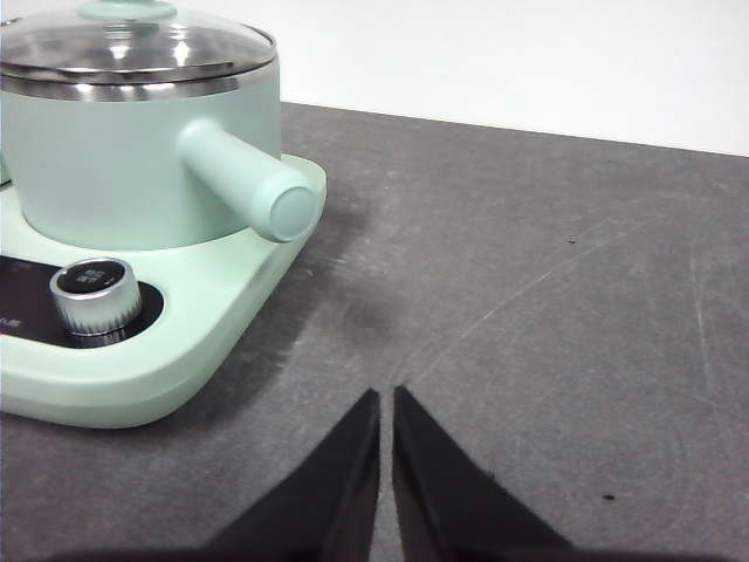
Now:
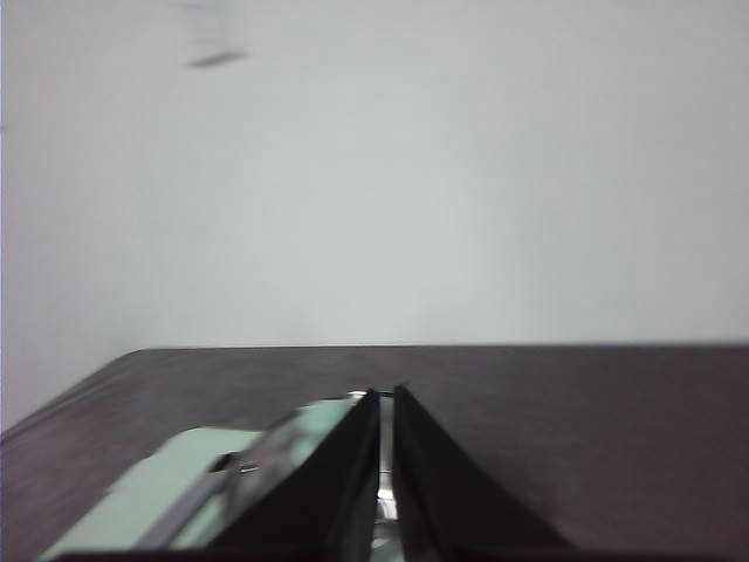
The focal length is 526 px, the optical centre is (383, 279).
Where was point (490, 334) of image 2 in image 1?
[332, 93]
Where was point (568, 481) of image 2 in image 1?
[385, 198]
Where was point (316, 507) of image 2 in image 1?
on the gripper
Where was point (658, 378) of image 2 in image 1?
[484, 145]
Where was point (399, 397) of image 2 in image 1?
on the gripper
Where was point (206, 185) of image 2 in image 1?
out of view
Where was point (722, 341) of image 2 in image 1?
[545, 131]
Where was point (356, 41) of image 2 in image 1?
out of view
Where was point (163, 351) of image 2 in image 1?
out of view
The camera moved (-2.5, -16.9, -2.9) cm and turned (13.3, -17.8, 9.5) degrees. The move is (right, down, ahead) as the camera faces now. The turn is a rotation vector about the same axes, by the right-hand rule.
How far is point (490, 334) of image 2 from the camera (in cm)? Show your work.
In image 1: (332, 93)
Lens distortion: small
Corrected for the turn = (332, 93) rotated by (-13.3, 17.8, -9.5) degrees = (476, 218)
Disparity in y = 218 - 334 = -116 px
Pixels from centre = 218 - 279 = -61 px
Depth = (focal length * move down - pixels from centre * move ahead) / disparity = (526 * (-16.9) - (-61) * (-2.9)) / (-116) = (-8889.4 - 176.9) / (-116) = -9066.3 / (-116) = 78.2 cm
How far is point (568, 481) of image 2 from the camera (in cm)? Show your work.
In image 1: (385, 198)
Lens distortion: small
Corrected for the turn = (385, 198) rotated by (-13.3, 17.8, -9.5) degrees = (549, 307)
Disparity in y = 307 - 481 = -174 px
Pixels from centre = 307 - 279 = 28 px
Depth = (focal length * move down - pixels from centre * move ahead) / disparity = (526 * (-16.9) - 28 * (-2.9)) / (-174) = (-8889.4 - (-81.2)) / (-174) = -8808.2 / (-174) = 50.6 cm
